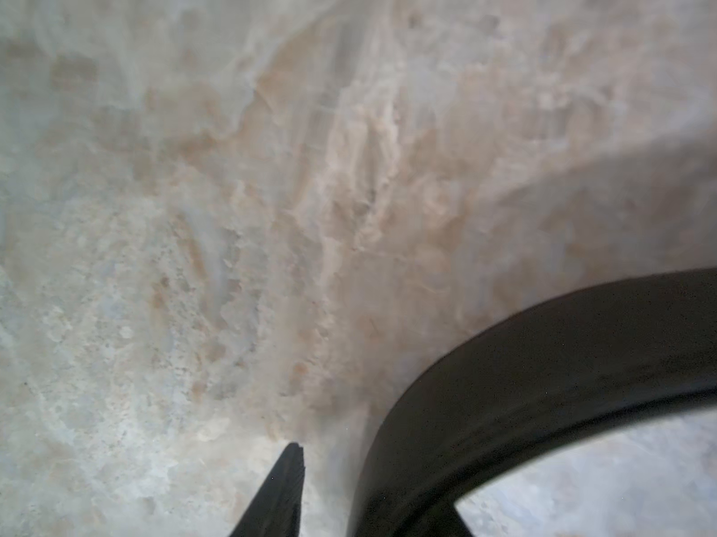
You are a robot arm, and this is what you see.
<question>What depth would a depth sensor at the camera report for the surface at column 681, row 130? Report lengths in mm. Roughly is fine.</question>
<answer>around 62 mm</answer>
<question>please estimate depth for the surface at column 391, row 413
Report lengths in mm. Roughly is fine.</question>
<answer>around 89 mm</answer>
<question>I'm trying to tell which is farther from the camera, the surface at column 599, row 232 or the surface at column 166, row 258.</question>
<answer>the surface at column 166, row 258</answer>
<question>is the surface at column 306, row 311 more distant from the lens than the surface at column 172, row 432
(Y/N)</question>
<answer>N</answer>
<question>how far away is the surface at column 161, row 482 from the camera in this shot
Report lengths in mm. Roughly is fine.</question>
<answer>around 118 mm</answer>
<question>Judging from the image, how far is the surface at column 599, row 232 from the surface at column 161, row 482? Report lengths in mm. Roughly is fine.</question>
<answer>around 168 mm</answer>
